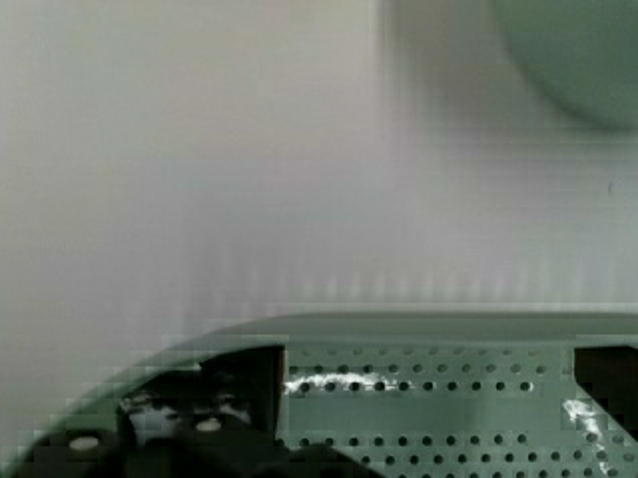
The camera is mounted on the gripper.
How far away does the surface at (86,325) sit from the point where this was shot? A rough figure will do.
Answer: 8 inches
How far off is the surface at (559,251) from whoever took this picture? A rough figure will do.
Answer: 8 inches
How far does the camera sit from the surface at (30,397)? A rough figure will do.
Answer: 8 inches
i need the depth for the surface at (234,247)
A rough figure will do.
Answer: 8 inches
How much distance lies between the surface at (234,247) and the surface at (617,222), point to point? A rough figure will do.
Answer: 5 inches
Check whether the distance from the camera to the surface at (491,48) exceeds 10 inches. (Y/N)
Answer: N
